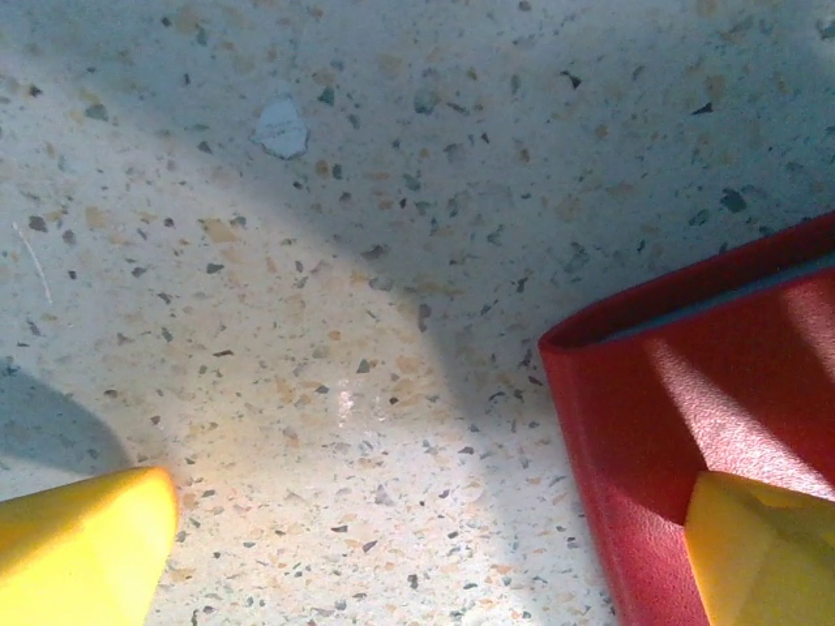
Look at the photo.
From the wrist camera, does the holder located at (679,391) show up left or right of the gripper? Reply in plain English.
Going by the photo, right.
How far is the holder located at (679,391) from the tool's pointing line, up or down, in the wrist camera image? No need to be exact. Reply in plain English.
Just 2 cm up.
If I'm looking through this camera, how far away is the holder located at (679,391)? No need to be exact. Reply in plain English.
About 8 cm.
